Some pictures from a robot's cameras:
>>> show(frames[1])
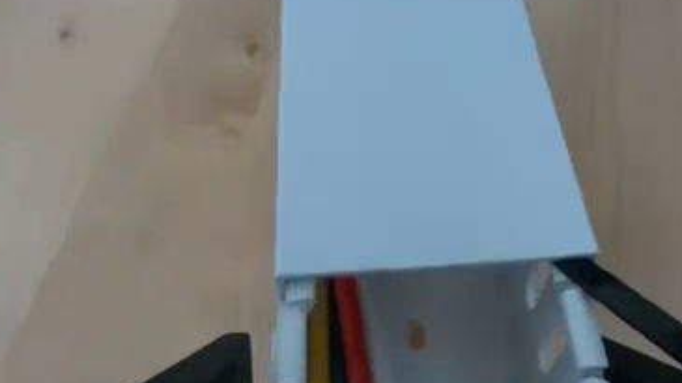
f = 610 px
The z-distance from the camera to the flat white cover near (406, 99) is 0.112 m.
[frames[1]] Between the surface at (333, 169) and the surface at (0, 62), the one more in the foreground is the surface at (333, 169).
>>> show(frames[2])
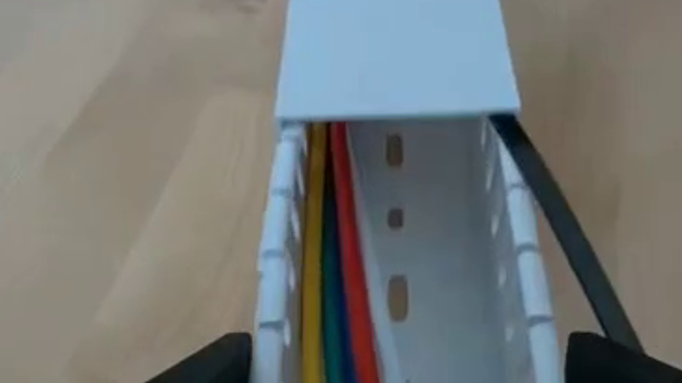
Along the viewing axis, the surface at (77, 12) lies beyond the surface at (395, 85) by 0.116 m.
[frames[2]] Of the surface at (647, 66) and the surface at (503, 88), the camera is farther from the surface at (647, 66).
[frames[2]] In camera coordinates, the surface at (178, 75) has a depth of 0.212 m.
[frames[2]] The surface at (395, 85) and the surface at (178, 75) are 0.111 m apart.
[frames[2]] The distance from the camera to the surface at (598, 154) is 0.174 m.
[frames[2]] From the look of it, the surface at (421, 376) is 0.132 m from the camera.
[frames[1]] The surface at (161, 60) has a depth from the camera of 0.212 m.
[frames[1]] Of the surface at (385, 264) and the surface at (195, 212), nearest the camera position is the surface at (385, 264).
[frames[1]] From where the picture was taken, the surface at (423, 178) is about 0.100 m away.
